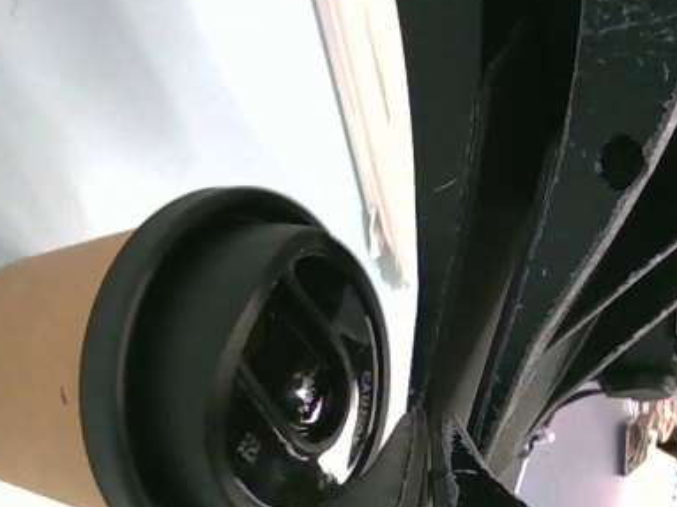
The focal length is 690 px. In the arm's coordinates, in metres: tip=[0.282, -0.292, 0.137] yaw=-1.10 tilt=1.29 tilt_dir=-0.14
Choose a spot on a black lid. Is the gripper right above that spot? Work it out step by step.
Black lid: at (243, 385)
Going straight down, the gripper lands at: (328, 424)
Error right in the picture ≈ -0.029 m
Error up in the picture ≈ 0.010 m
Picture right, in the arm's axes = (cos(yaw), sin(yaw)) = (cos(-1.10), sin(-1.10)) = (0.454, -0.891)
Picture up, in the arm's axes = (-sin(yaw), cos(yaw)) = (0.891, 0.454)
Move = error right · picture right + error up · picture up = -0.029 · (0.454, -0.891) + 0.010 · (0.891, 0.454) = (-0.004, 0.030) m
Target = tip + move = (0.282, -0.292) + (-0.004, 0.030) = (0.278, -0.262) m
Length of the move = √((-0.004)² + 0.030²) = 0.030 m
Lined up (within 0.02 m)? 0.030 ≥ 0.02, so no
